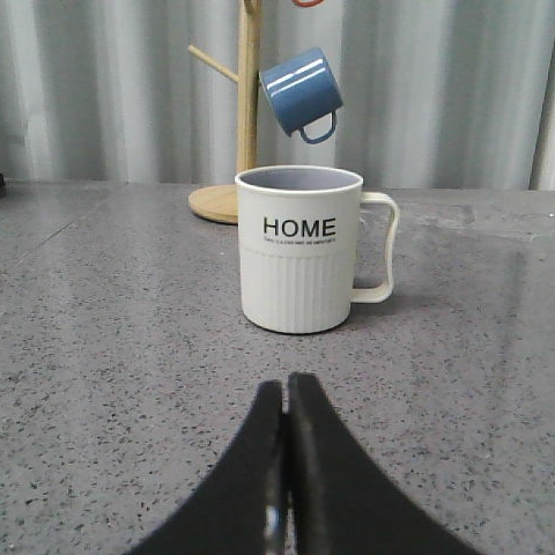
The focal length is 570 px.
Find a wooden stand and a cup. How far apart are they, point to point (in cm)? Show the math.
Wooden stand: at (214, 202), depth: about 63.3 cm
Cup: at (298, 211), depth: about 34.1 cm
Gap across the image: about 9.1 cm
Depth gap = 63.3 - 34.1 = 29.2 cm
Distance = sqrt(gap across the image^2 + depth gap^2) = sqrt(9.1^2 + 29.2^2) = 30.6 cm
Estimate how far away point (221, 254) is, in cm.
51.4
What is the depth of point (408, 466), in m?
0.262
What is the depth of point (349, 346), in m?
0.365
